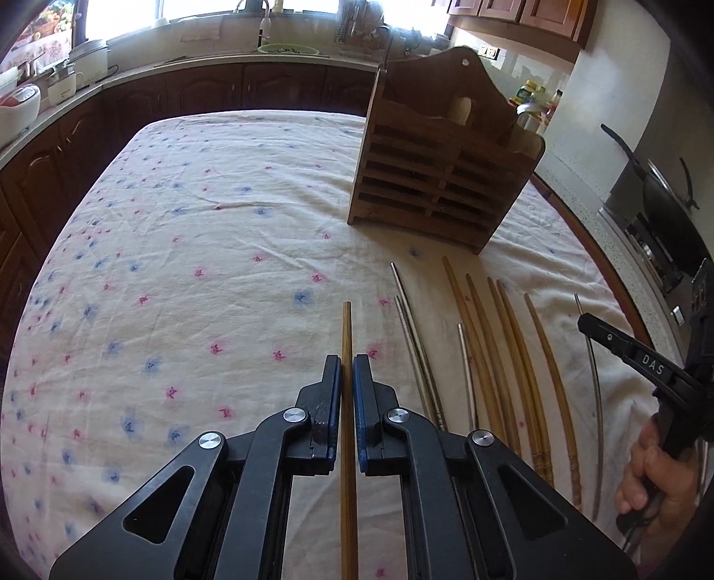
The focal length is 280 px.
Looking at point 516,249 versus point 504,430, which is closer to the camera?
point 504,430

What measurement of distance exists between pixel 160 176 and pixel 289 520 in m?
0.341

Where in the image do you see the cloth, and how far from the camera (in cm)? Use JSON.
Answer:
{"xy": [200, 213], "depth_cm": 21.8}

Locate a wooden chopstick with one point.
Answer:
(346,325)

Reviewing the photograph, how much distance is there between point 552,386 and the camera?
17.9 cm

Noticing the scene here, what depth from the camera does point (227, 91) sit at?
87.0 centimetres

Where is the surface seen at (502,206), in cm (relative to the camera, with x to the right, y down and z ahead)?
(14.5, -7.9, 21.3)

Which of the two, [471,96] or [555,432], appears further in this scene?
[471,96]

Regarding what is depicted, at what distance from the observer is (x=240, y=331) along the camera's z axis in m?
0.162

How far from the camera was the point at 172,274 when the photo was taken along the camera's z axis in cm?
17.6

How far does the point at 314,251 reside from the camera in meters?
0.214

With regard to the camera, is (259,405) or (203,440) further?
(259,405)

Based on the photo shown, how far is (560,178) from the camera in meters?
0.431

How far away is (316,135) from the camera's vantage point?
13.98 inches

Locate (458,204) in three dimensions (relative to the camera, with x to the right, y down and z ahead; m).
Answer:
(0.102, -0.078, 0.220)

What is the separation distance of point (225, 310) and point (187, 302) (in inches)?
1.13

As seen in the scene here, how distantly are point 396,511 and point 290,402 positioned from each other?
3.44 inches

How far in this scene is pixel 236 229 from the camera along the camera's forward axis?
8.41 inches

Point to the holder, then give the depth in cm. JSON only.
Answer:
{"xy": [446, 178], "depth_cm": 20.0}

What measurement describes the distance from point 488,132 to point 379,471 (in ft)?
0.904
